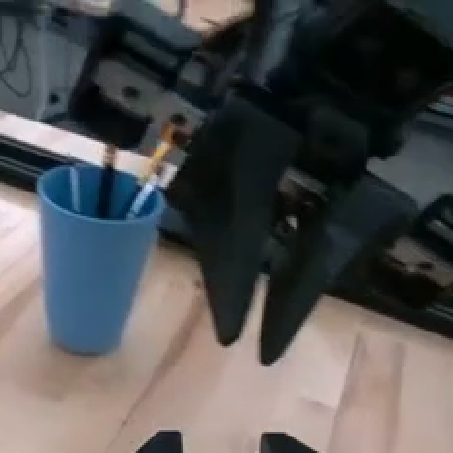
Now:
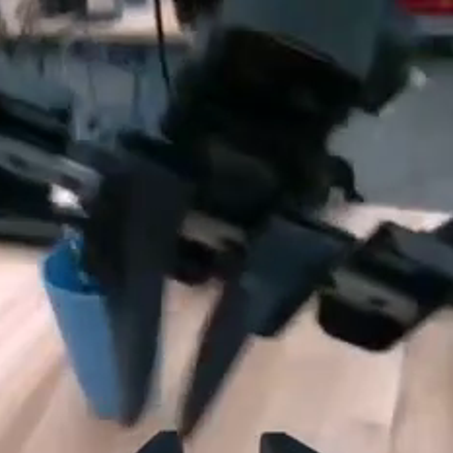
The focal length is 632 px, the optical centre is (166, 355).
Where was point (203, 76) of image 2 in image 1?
moved
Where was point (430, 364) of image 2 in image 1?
[376, 365]
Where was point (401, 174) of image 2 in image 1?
hidden
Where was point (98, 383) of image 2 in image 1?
[69, 315]
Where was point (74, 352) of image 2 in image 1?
[54, 277]
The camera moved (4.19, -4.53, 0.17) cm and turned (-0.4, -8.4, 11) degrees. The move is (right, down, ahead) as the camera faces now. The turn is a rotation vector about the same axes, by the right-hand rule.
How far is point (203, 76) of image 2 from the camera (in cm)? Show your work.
In image 1: it moved, so can't triangulate
Depth ≈ 20.6 cm
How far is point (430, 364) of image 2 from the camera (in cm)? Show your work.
In image 1: (376, 365)
Lens distortion: small
Corrected for the turn = (376, 365) rotated by (0.4, 8.4, -11) degrees = (482, 309)
Parallax in y = 309 - 364 = -55 px
Pixels from centre = 309 - 355 = -46 px
Depth = (focal length * move down - pixels from centre * move ahead) / parallax = (632 * (-4.53) - (-46) * 0.17) / (-55) = (-2862.96 - (-7.82)) / (-55) = -2855.14 / (-55) = 51.9 cm
